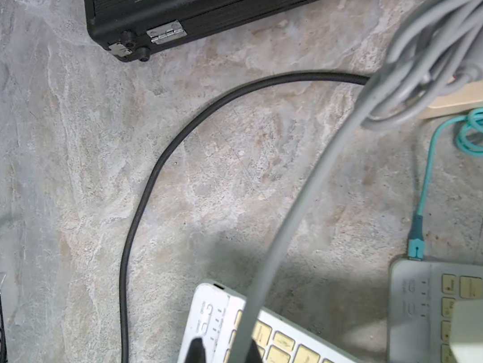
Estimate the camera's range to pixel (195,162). Somewhere near 0.306 metres.
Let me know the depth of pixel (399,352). Depth: 0.253 metres.
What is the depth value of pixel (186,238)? Its depth is about 0.303 metres.
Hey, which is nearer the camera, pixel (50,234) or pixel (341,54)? pixel (341,54)
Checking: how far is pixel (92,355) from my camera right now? Maybe 0.318 metres.
